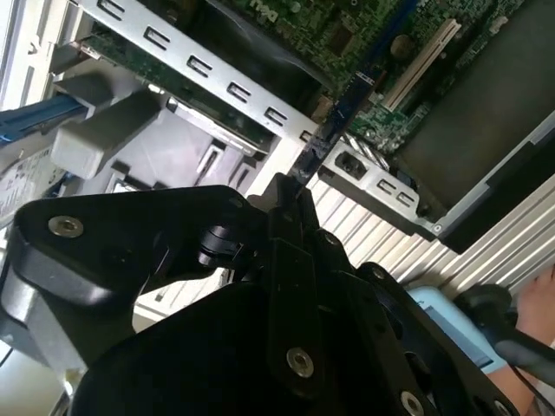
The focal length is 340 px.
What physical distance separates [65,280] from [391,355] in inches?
2.67

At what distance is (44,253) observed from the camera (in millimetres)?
65

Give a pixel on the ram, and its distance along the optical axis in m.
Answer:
(346, 107), 0.138 m

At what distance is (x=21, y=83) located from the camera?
13.02 inches

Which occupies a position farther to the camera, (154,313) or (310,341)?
(154,313)

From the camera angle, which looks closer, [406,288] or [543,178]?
[543,178]

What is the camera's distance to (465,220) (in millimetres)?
211

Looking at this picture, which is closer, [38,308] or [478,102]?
[38,308]

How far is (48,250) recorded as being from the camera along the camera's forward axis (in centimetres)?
6.5

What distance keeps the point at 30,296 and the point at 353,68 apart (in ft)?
1.019

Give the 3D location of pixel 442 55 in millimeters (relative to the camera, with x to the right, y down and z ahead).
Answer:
(146, -133, 298)

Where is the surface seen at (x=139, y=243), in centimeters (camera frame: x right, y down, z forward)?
(-3.2, 0.8, 7.9)

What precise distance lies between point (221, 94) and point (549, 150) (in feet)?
0.599

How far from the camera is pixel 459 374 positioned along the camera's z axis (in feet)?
0.265

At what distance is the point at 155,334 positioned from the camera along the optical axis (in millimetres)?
64

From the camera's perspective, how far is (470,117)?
0.915 feet

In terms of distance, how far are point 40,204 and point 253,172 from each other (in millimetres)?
301

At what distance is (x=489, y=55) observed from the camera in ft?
0.963
